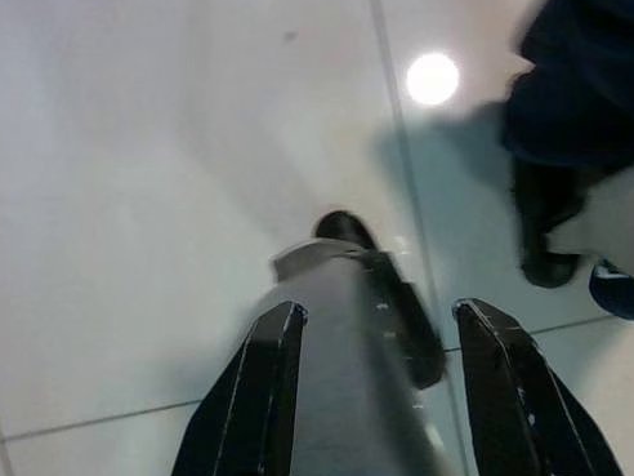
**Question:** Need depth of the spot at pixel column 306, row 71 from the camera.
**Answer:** 59.4 cm.

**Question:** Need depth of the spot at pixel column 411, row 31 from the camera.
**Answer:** 58.9 cm.

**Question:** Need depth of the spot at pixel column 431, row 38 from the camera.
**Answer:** 58.7 cm.

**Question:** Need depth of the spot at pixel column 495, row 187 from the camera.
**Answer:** 61.5 cm.

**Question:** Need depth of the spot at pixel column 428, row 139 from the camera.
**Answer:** 61.1 cm.

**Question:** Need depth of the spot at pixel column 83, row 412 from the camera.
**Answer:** 64.8 cm.

